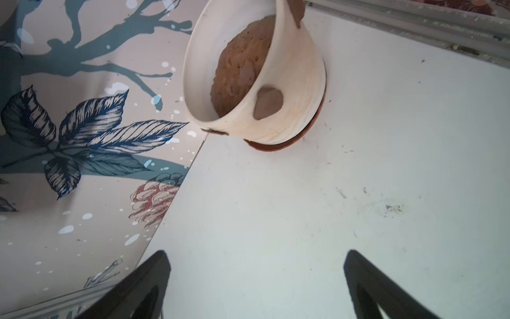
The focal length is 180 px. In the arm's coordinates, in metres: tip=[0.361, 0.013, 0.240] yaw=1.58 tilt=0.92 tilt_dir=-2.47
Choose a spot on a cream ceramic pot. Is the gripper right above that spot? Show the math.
Cream ceramic pot: pixel (293, 71)
Going straight down, the gripper lands at: (353, 221)
Offset right in the image ≈ -0.020 m
Offset up in the image ≈ 0.169 m
Image right, in the arm's axes = (cos(yaw), sin(yaw)) = (cos(1.58), sin(1.58)) = (-0.009, 1.000)
Image up, in the arm's axes = (-sin(yaw), cos(yaw)) = (-1.000, -0.009)
Move = offset right × image right + offset up × image up = -0.020 × (-0.009, 1.000) + 0.169 × (-1.000, -0.009) = (-0.169, -0.022) m
Target = tip + move = (0.361, 0.013) + (-0.169, -0.022) = (0.192, -0.009) m
Distance to move = √((-0.169)² + (-0.022)²) = 0.170 m
Lined up (within 0.02 m)? 0.170 ≥ 0.02, so no
